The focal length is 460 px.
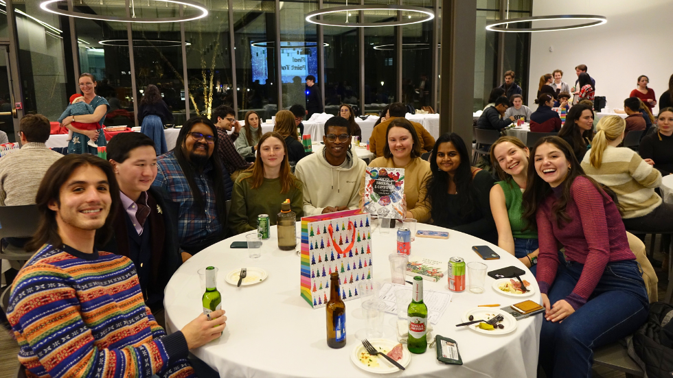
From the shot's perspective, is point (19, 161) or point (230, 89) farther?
point (230, 89)

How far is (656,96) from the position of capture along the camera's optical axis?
1057 cm

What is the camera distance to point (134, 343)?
1518 mm

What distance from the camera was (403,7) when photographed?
21.7 feet

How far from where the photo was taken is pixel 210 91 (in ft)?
35.2

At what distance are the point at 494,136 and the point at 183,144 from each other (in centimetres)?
552

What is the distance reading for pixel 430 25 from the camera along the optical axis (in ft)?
40.2

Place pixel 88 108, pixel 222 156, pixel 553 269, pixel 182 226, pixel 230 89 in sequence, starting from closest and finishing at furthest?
pixel 553 269, pixel 182 226, pixel 222 156, pixel 88 108, pixel 230 89

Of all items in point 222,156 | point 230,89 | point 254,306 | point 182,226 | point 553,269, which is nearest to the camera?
point 254,306

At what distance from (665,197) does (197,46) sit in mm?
9577

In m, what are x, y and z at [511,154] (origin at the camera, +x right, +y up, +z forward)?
(1.01, 0.20, 2.70)

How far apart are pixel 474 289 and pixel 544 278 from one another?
2.24 ft

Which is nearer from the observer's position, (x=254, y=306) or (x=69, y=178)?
(x=69, y=178)

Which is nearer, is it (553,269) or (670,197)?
(553,269)

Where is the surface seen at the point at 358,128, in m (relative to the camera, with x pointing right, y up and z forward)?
(0.35, 0.94, 7.25)

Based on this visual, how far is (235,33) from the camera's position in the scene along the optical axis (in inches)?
424

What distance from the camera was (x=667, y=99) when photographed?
24.3ft

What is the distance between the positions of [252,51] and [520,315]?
33.8ft

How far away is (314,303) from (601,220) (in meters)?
1.46

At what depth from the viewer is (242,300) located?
6.04ft

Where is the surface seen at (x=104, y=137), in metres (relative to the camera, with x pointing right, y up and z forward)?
(-2.93, 0.65, 5.84)

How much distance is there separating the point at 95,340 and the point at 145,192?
3.41 feet

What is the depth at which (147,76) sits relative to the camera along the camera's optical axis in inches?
402
